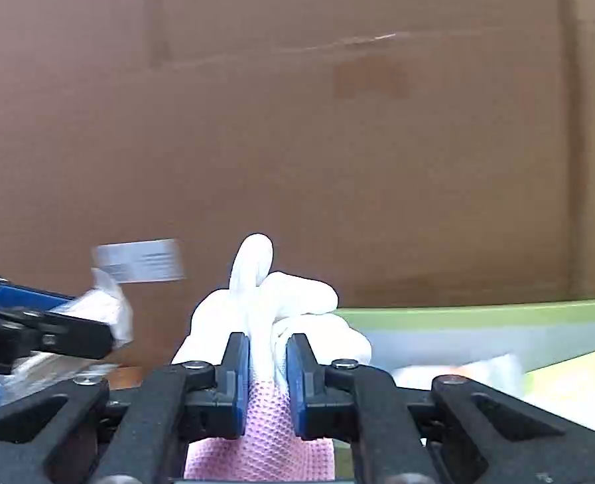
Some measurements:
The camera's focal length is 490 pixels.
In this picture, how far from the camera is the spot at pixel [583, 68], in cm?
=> 32.5 cm
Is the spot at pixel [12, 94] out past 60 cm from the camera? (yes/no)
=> no
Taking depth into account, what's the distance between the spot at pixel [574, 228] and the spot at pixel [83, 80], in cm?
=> 45.5 cm
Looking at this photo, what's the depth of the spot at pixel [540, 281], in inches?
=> 15.4 in
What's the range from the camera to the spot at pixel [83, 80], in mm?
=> 412 mm
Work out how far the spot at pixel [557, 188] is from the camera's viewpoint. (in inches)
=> 14.3 in
